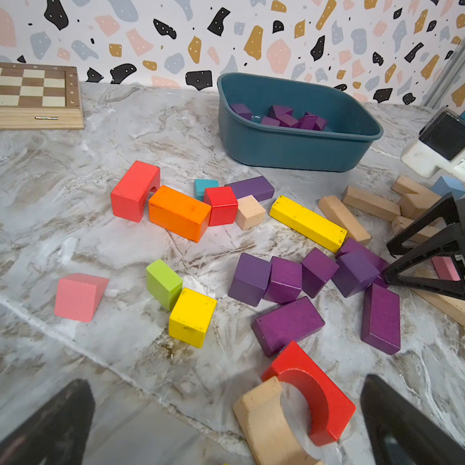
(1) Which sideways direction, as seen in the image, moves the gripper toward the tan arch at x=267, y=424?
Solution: right
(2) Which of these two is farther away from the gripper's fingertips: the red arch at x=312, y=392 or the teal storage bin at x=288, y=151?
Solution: teal storage bin
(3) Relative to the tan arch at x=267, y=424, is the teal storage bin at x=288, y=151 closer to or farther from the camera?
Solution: farther
